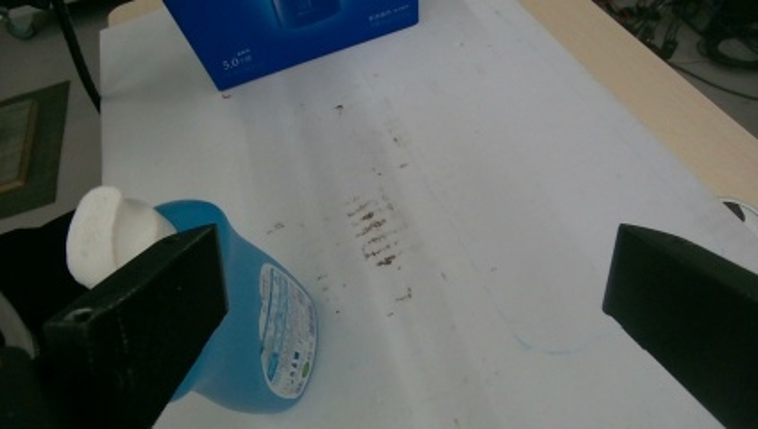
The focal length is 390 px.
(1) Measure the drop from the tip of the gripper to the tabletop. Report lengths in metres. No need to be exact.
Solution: 0.19 metres
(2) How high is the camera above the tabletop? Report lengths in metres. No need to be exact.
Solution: 0.30 metres
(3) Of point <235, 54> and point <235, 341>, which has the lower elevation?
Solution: point <235, 54>
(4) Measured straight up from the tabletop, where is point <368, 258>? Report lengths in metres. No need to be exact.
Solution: 0.00 metres
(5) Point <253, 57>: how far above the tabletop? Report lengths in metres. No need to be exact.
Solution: 0.03 metres
